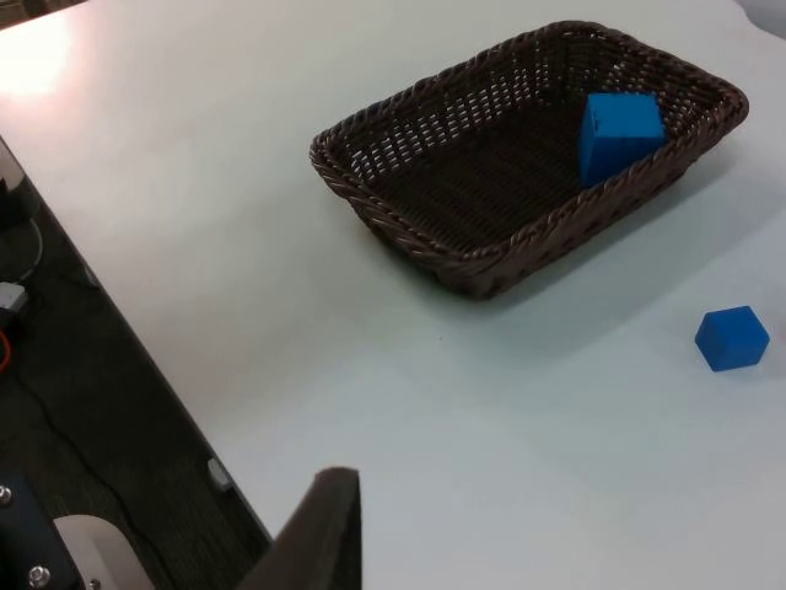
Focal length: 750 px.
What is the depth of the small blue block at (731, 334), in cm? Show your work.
Actual size ≈ 3.6 cm
Endpoints: (727, 310), (737, 367)
Apparent size = √((737 - 727)² + (367 - 310)²) = 58 px
Distance = focal length × actual size / apparent size = 750 × 3.6 / 58 = 46.6 cm
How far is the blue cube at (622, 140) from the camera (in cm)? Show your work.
Actual size ≈ 6.5 cm
Endpoints: (580, 140), (665, 140)
Apparent size = 665 - 580 = 85 px
Distance = focal length × actual size / apparent size = 750 × 6.5 / 85 = 57.4 cm
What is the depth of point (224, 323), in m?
0.524
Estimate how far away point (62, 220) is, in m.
0.609
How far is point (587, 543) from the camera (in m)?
0.404
